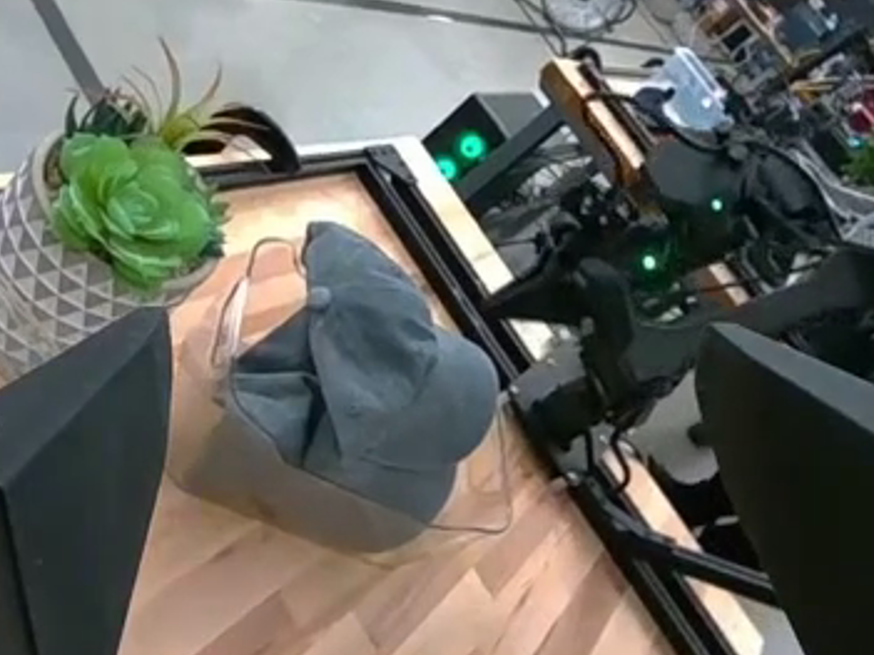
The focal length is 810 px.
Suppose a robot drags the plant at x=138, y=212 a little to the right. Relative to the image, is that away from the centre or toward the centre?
toward the centre

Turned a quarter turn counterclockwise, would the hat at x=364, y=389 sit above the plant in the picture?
yes

